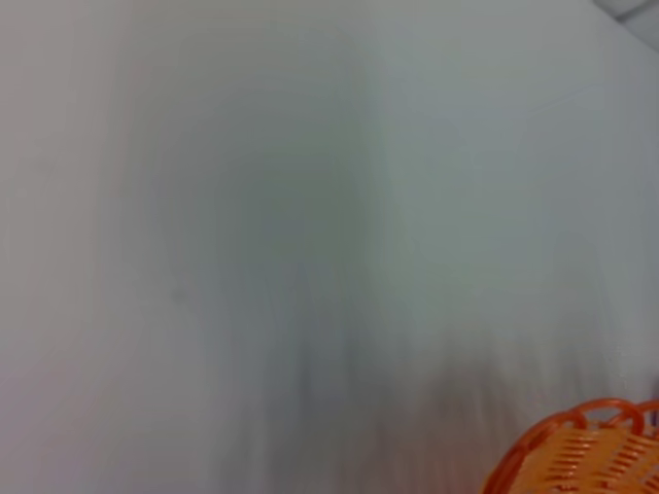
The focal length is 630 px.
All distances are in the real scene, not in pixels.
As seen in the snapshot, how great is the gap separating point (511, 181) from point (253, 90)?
0.518 feet

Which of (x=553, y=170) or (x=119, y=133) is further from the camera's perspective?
(x=553, y=170)

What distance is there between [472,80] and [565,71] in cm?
10.4

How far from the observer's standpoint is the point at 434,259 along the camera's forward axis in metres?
0.285

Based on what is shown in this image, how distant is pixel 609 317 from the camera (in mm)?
367

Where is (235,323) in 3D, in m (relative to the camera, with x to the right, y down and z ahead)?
(-0.030, 0.026, 0.217)

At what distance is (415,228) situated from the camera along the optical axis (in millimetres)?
284

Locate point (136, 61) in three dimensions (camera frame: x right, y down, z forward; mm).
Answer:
(-64, -65, 219)

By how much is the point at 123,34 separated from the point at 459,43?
0.195 metres

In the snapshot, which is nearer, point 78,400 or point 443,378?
point 78,400

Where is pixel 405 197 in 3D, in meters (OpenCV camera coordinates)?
(0.038, -0.024, 0.286)

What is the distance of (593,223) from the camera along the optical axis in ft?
1.255

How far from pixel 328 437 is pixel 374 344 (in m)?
0.043

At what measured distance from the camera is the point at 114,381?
187mm

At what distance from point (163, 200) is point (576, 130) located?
28.9cm

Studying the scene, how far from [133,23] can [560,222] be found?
252mm

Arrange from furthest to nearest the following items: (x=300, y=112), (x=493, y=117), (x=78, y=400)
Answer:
(x=493, y=117) → (x=300, y=112) → (x=78, y=400)

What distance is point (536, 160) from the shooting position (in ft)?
1.180

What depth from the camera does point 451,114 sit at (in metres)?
0.323

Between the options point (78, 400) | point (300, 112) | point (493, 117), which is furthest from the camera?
point (493, 117)

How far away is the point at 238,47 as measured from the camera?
0.824 feet

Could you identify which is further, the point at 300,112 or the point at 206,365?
the point at 300,112

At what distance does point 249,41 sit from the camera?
0.837 ft
